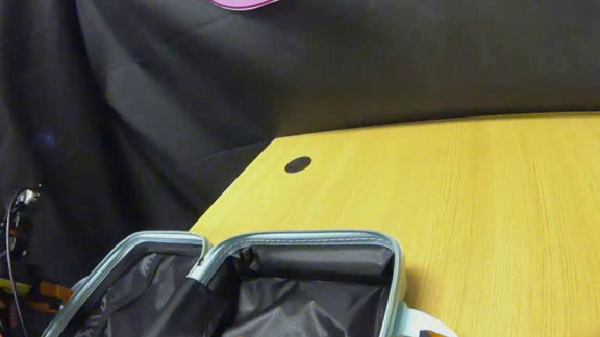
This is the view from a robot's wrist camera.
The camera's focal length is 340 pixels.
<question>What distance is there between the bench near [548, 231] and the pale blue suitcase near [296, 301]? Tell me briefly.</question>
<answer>My estimate is 30.4 cm.</answer>
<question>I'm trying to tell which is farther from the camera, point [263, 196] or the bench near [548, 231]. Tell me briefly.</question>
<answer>Point [263, 196] is the farther one.</answer>
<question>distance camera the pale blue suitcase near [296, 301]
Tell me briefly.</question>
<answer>Depth: 34.2 cm.</answer>
